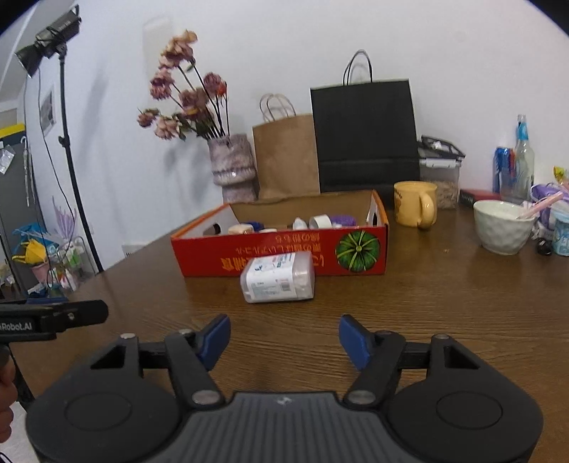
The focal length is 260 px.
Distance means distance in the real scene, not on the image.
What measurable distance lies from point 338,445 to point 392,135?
2.065 ft

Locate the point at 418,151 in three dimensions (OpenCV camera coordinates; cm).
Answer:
(31.5, -25.2, 53.5)

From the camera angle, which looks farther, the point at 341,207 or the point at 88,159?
the point at 88,159

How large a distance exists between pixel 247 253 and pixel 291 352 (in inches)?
6.72

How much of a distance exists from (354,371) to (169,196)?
1039 mm

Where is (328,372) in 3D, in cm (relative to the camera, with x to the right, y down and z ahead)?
(3.6, 9.7, 20.8)

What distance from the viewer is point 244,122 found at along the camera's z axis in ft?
2.508

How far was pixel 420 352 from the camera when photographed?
0.085 metres

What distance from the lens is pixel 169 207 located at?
1039 mm

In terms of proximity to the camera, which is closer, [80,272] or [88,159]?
[88,159]

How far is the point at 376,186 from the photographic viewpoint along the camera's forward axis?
59.8 cm

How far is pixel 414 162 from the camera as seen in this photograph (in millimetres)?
535

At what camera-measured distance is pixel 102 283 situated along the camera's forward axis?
45.1 centimetres

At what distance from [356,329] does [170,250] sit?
0.539m

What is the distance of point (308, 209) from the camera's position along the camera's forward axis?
1.801 ft

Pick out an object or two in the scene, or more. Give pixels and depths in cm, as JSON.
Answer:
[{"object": "red cardboard box", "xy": [284, 242], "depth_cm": 34.6}, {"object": "white label", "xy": [279, 277], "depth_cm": 29.7}, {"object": "brown paper bag", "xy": [286, 157], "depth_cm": 69.8}, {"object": "white bowl", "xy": [503, 232], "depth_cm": 29.6}, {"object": "yellow mug", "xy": [416, 208], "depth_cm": 46.2}, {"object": "black bag", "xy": [366, 135], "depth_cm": 55.8}]

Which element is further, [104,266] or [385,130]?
[104,266]

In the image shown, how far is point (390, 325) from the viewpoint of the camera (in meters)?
0.247
